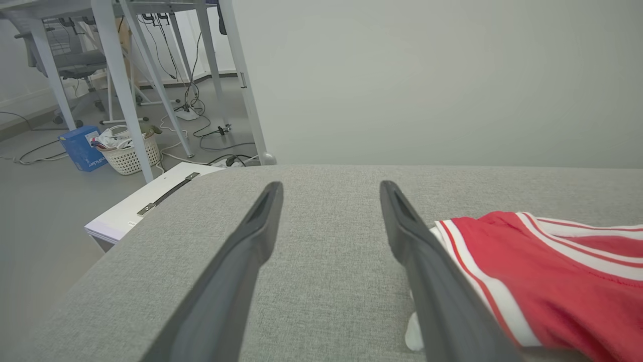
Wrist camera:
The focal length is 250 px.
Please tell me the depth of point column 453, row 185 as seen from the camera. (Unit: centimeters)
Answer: Around 29.5 cm
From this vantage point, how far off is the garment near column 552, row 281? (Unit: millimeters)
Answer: Around 140 mm
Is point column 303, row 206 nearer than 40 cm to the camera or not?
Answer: Yes
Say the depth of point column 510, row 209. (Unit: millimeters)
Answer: Around 247 mm
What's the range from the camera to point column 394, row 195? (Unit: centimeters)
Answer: Around 9.4 cm
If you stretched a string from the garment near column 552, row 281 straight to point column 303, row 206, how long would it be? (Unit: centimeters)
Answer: Around 21.7 cm
